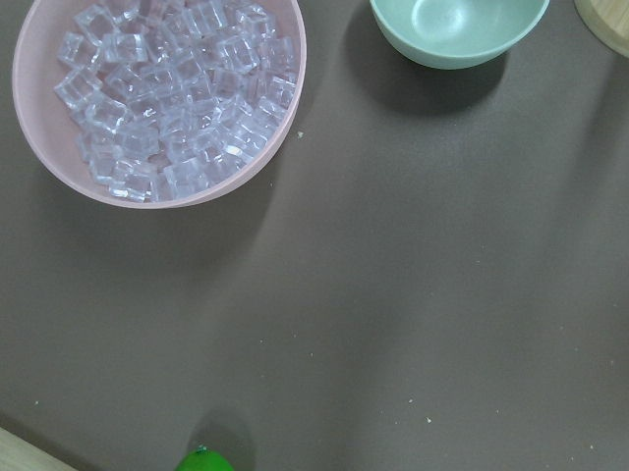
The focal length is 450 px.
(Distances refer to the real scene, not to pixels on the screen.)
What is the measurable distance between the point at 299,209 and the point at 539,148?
7.81 inches

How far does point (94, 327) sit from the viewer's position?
37.3 centimetres

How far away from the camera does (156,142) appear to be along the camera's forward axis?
343mm

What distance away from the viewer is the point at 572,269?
349 millimetres

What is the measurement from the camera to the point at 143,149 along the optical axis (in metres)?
0.341

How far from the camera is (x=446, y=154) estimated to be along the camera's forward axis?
1.210 ft

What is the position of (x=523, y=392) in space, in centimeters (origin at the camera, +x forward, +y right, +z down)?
(34.1, 15.6, 11.9)

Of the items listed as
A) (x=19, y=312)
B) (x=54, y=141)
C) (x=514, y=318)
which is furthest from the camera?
(x=19, y=312)

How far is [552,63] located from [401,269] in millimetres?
211

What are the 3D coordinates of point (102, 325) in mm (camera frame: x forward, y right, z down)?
(373, -175, 75)

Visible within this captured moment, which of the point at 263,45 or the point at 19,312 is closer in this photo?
the point at 263,45

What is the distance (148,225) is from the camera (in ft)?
1.251

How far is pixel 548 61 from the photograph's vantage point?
373 mm

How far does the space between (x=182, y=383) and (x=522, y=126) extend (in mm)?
342

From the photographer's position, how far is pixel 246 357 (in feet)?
1.182

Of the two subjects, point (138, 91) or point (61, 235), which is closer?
point (138, 91)

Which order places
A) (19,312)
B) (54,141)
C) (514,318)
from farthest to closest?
(19,312) → (514,318) → (54,141)

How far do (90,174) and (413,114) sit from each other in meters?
0.253

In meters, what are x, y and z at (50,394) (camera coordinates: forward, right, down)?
(0.369, -0.216, 0.131)

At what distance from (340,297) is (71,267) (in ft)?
0.746

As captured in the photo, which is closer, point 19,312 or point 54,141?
point 54,141

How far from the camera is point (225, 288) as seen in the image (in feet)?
1.210

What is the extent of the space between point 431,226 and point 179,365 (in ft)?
0.756
